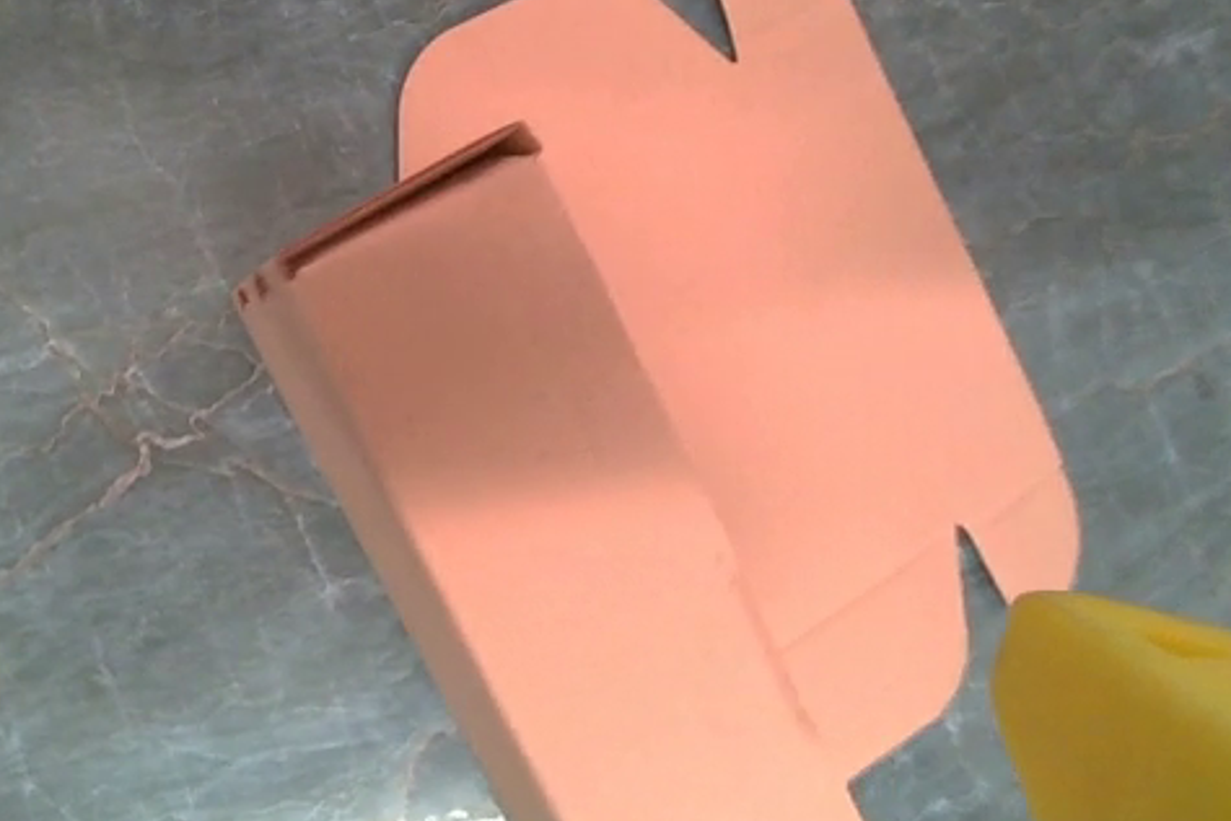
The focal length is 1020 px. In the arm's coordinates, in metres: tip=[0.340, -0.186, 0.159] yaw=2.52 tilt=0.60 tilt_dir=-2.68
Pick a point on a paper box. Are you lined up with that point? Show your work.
Paper box: at (517, 490)
Going straight down, the gripper lands at: (391, 547)
Gap right in the image ≈ 0.018 m
Gap up in the image ≈ 0.006 m
Image right, in the arm's axes = (cos(yaw), sin(yaw)) = (cos(2.52), sin(2.52)) = (-0.813, 0.582)
Image up, in the arm's axes = (-sin(yaw), cos(yaw)) = (-0.582, -0.813)
Move = gap right × image right + gap up × image up = 0.018 × (-0.813, 0.582) + 0.006 × (-0.582, -0.813) = (-0.018, 0.006) m
Goal = tip + move = (0.340, -0.186) + (-0.018, 0.006) = (0.322, -0.180) m
Length of the move = √((-0.018)² + 0.006²) = 0.019 m
Lined up (within 0.02 m)? 0.019 < 0.02, so yes
